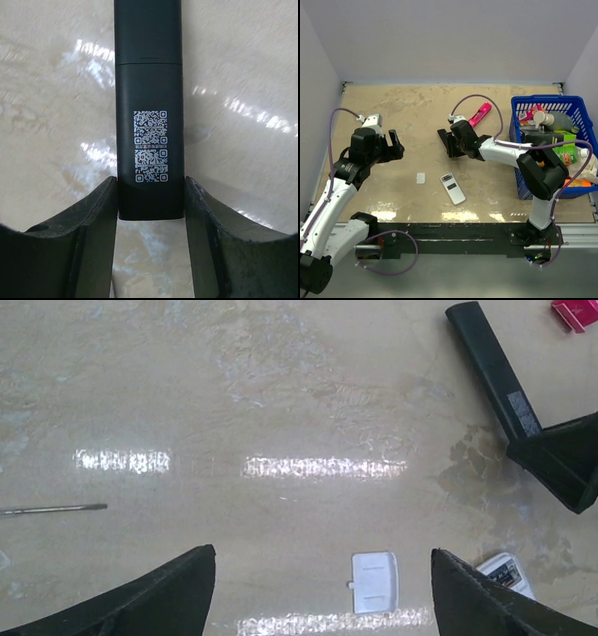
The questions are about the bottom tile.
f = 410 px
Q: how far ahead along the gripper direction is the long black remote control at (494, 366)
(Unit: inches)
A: 8.7 inches
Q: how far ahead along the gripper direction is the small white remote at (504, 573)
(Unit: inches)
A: 3.9 inches
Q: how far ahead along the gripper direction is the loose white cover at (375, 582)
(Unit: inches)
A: 3.3 inches
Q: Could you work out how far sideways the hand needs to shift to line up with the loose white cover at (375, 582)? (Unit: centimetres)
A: Right 3.3 centimetres
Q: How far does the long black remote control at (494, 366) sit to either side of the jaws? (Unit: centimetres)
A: Right 13.4 centimetres
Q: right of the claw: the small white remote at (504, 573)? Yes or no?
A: Yes
